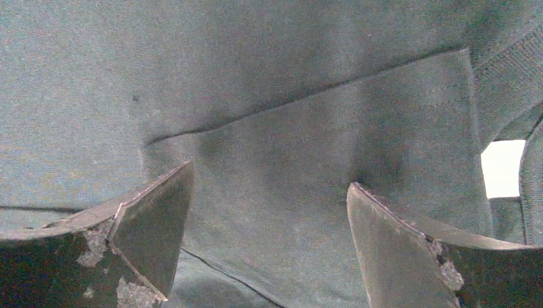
Q1. I want to know how far the spot at pixel (260, 293) is from the cloth near (307, 160).
A1. 0.116 m

Q2. Is the cloth near (307, 160) less than 0.3 m from the camera? Return a boolean.
A2. true

Q3. How far away from the viewer does the spot at pixel (527, 68) sit?
A3. 0.110 m

Q4. How much further away from here is the spot at pixel (75, 151) than the spot at pixel (24, 18)?
A4. 0.033 m

Q5. The spot at pixel (230, 172) is how far from the camera?
A5. 0.166 m

Q6. Ranking the spot at pixel (16, 26) and the spot at pixel (260, 293) by distance from the camera, which comes out farther?
A6. the spot at pixel (260, 293)

Q7. does the spot at pixel (311, 30) sit further than 0.24 m away from the lens
Return a boolean.
A7. false

Q8. What distance separates the spot at pixel (311, 30) from the spot at pixel (75, 151)?
A8. 0.173 m

